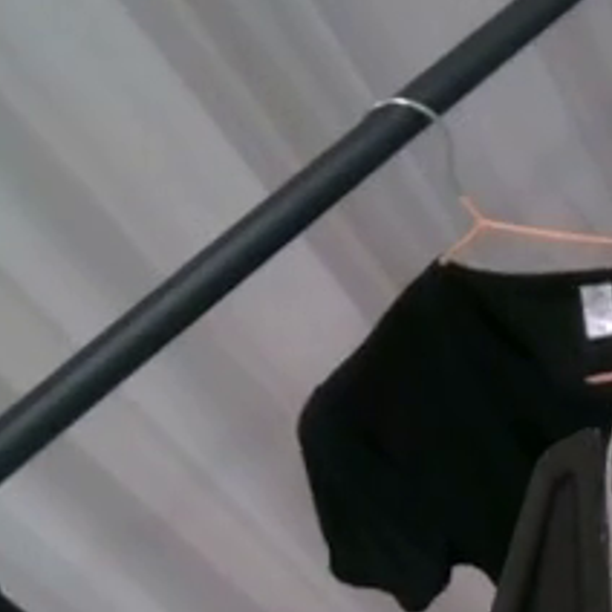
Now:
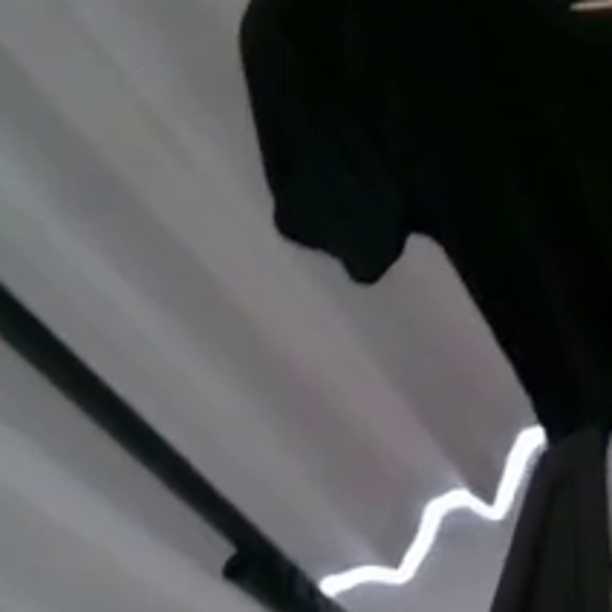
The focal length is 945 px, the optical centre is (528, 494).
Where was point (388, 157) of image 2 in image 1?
[432, 508]
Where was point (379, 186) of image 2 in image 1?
[425, 532]
